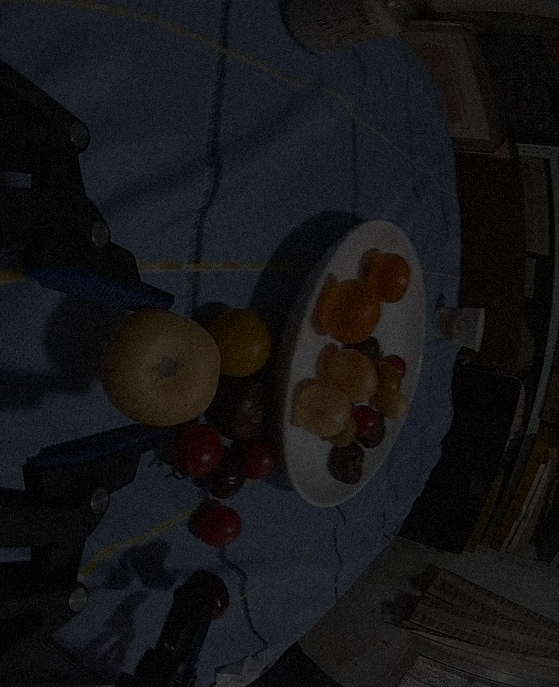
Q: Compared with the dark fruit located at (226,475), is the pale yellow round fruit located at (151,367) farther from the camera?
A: No
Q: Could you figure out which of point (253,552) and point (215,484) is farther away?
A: Probably point (253,552).
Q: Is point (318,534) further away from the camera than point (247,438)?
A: Yes
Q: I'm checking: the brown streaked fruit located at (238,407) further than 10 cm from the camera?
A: Yes
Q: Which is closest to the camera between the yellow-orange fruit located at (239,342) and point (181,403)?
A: It's point (181,403).
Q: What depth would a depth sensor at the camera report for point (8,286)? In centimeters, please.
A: About 10.4 cm from the camera.
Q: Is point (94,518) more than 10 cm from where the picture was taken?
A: No
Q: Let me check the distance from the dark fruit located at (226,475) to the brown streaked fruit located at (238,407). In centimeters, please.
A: Roughly 4.2 cm.
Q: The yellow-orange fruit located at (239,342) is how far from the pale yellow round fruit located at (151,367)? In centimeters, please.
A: Roughly 7.3 cm.
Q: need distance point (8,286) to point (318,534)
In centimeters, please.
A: I get 37.4 cm.
